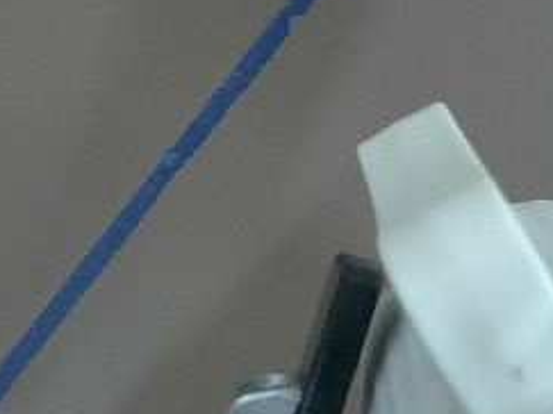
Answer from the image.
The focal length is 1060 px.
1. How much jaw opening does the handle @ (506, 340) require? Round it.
2 cm
